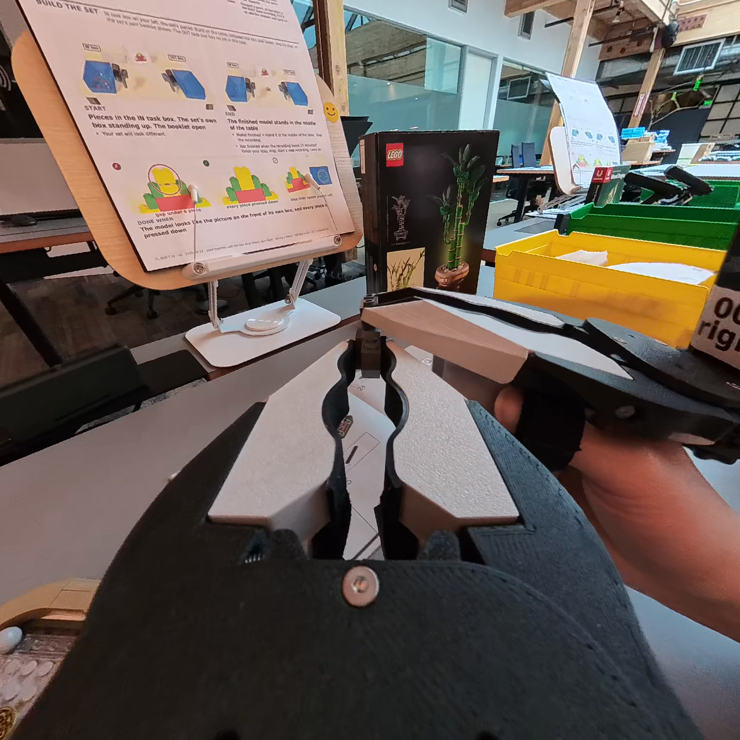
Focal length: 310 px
Does the desk at (x=120, y=460) or the spot at pixel (x=674, y=702) sit farther from the camera? Format: JSON
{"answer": "desk at (x=120, y=460)"}
Looking at this photo, is the spot at pixel (x=710, y=152) or the spot at pixel (x=204, y=465) farther from where the picture was taken? Format: JSON
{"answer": "spot at pixel (x=710, y=152)"}
What is the distance between the camera and the spot at pixel (x=521, y=619) in millimetres? Format: JSON
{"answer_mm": 46}
depth of the spot at pixel (x=669, y=448)
(in millimetres) Format: JSON
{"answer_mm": 129}
How far off is the spot at pixel (x=566, y=318) from whoever took this picture in millimetres? Format: JSON
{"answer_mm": 167}
